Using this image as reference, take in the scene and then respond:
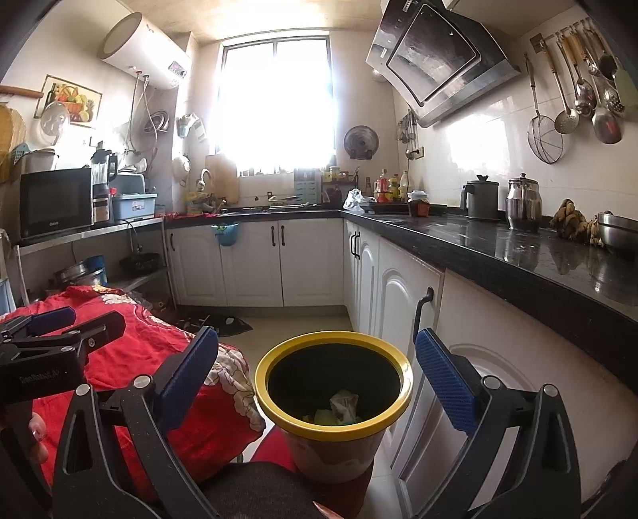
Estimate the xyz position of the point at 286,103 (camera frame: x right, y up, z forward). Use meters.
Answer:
(-0.281, 1.468, 1.915)

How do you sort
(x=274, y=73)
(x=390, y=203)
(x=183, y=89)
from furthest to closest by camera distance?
(x=274, y=73) → (x=183, y=89) → (x=390, y=203)

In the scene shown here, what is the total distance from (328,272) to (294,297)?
0.957 feet

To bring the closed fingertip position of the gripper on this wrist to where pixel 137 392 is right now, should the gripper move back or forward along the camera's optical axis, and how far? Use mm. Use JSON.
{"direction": "back", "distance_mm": 75}

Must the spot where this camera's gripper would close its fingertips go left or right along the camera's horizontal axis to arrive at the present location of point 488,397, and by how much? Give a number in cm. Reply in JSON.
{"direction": "right", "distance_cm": 5.4}

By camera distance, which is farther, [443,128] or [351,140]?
[351,140]

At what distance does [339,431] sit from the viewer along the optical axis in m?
0.257

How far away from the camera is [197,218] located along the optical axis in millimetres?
1501

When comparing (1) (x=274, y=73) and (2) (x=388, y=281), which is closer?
(2) (x=388, y=281)

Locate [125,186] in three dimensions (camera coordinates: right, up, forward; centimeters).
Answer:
(-136.3, 54.2, 127.9)

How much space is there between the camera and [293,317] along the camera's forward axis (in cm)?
170.1

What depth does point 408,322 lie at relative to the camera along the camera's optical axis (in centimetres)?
48.6

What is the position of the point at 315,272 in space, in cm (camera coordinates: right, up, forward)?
(-1.4, -6.7, 160.9)

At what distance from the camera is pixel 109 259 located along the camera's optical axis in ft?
4.139

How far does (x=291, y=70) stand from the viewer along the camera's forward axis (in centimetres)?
184.0

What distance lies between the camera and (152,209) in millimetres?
1416

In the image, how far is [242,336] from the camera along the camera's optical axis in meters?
1.455

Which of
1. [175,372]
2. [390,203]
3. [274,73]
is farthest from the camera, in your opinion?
[274,73]

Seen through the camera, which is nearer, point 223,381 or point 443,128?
point 223,381

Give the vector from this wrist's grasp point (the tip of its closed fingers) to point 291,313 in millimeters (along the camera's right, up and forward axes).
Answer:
(-180, -319, 1552)

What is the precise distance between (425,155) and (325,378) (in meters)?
1.518

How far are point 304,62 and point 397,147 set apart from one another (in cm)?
127.7

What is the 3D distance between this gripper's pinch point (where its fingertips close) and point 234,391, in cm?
25.3

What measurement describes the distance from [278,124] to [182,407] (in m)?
2.316

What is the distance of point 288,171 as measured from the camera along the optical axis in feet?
6.529

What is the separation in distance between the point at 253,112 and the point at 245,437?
2391 millimetres

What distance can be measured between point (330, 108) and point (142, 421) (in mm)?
2356
